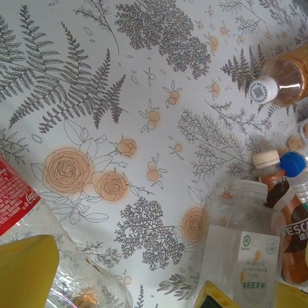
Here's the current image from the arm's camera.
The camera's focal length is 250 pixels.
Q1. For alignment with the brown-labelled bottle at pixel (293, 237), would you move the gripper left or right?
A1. Right

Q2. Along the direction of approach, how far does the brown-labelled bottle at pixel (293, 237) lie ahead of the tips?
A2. 0.148 metres

